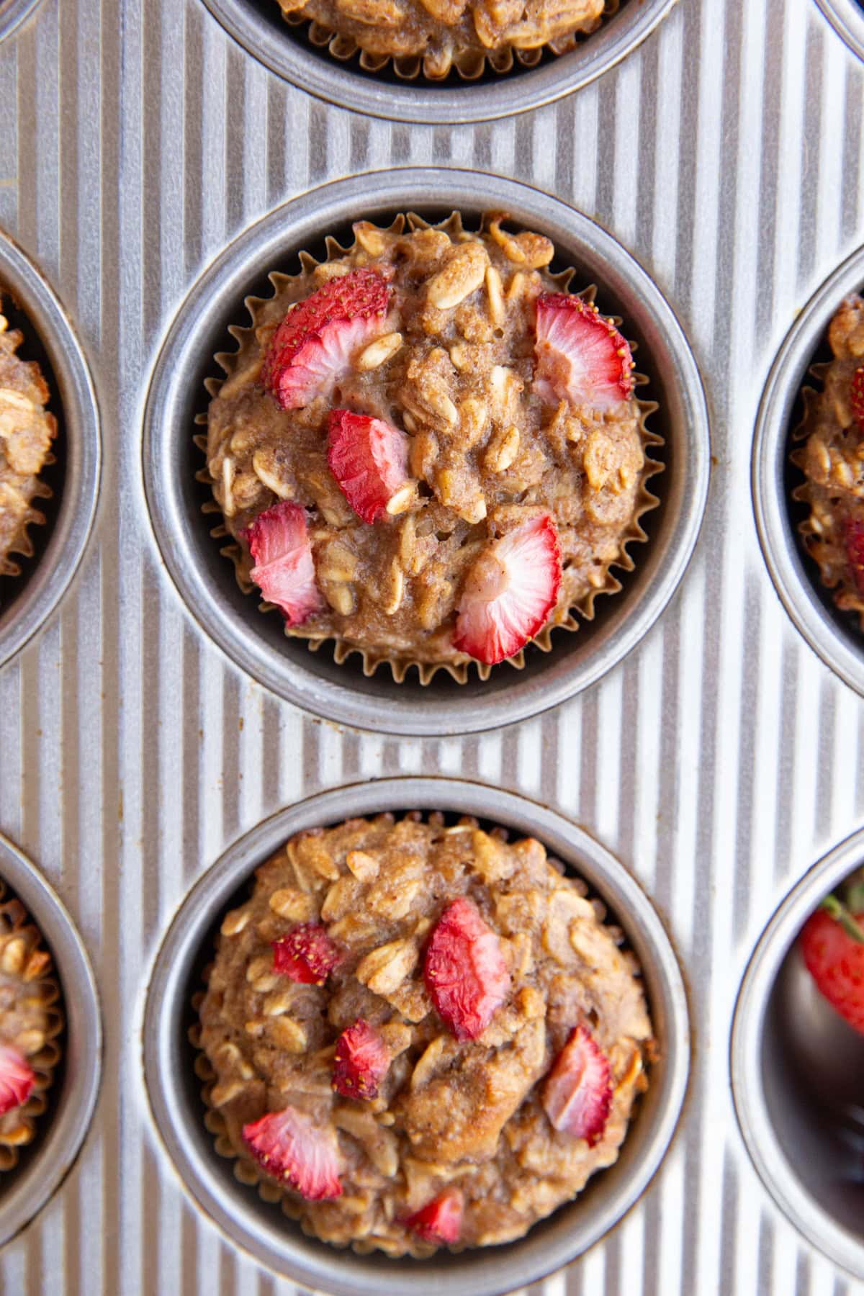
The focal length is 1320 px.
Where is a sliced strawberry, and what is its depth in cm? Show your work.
Location: (509, 592)
Edge pixels: (474, 656), (551, 518)
Size in pixels = √((551 − 474)² + (656 − 518)²) = 158 px
True size ≈ 2.0 cm
Distance = focal length × true size / size in pixels = 1320 × 2.0 / 158 = 16.7 cm
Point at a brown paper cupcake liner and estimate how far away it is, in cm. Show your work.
Location: (372, 654)
Edge pixels: (244, 304), (574, 631)
Size in pixels = √((574 − 244)² + (631 − 304)²) = 465 px
True size ≈ 6.3 cm
Distance = focal length × true size / size in pixels = 1320 × 6.3 / 465 = 17.9 cm
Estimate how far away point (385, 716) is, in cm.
17.7
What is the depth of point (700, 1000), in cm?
18.0
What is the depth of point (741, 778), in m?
0.18
